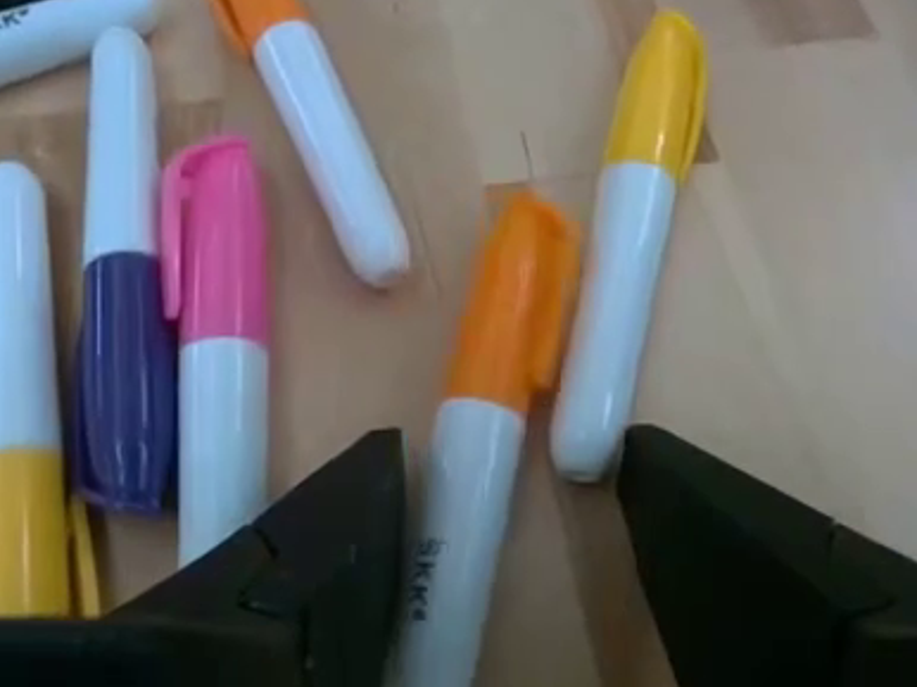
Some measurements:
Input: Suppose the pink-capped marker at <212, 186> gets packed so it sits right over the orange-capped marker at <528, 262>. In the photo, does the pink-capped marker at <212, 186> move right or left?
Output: Right
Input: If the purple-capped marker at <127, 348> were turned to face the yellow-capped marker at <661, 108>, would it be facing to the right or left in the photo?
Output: Right
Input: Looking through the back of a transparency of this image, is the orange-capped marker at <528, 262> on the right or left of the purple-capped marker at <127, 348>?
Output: Left
